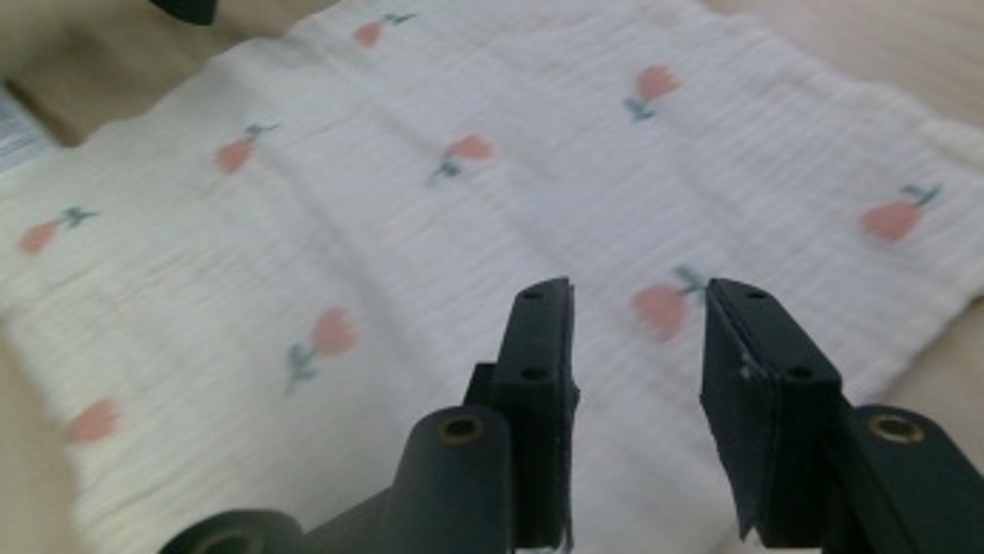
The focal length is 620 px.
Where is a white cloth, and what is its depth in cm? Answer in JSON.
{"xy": [666, 146], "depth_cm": 21.0}
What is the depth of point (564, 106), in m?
0.228
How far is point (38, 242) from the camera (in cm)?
22.6
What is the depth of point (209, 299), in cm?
20.0
